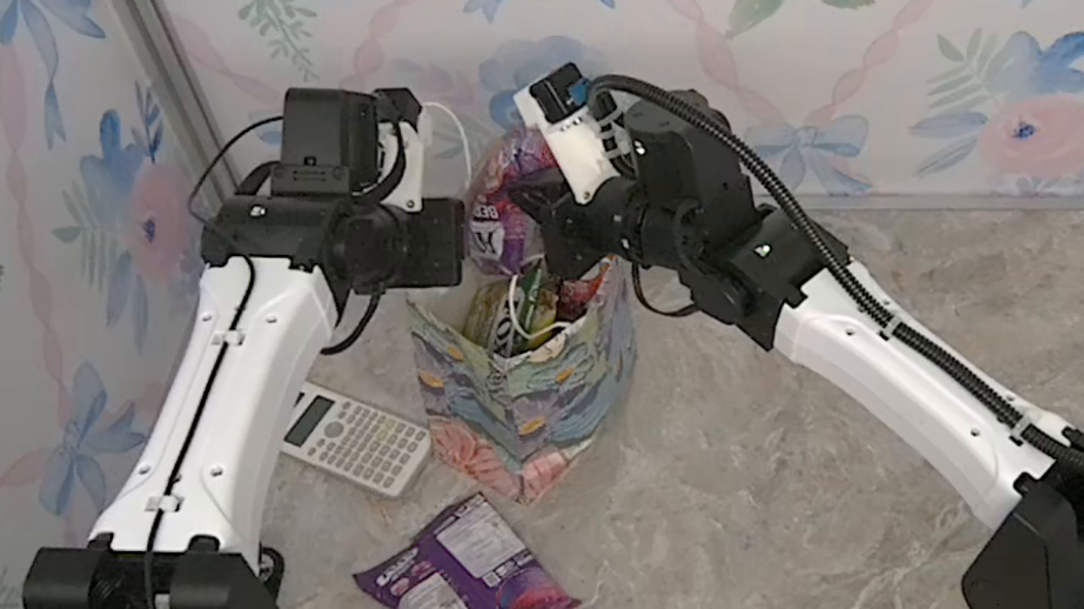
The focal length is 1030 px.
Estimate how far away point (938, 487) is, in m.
0.999
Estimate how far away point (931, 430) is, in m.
0.600
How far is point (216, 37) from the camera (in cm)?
109.0
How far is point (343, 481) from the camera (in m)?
0.990
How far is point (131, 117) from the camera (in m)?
1.060
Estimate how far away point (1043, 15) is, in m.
1.065
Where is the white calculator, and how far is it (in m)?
(379, 449), 0.998 m
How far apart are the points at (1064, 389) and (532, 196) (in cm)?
60.6
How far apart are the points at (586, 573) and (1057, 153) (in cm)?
74.4
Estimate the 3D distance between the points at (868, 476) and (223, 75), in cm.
80.9
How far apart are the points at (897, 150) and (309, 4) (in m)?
0.674
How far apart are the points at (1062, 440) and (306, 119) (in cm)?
49.1
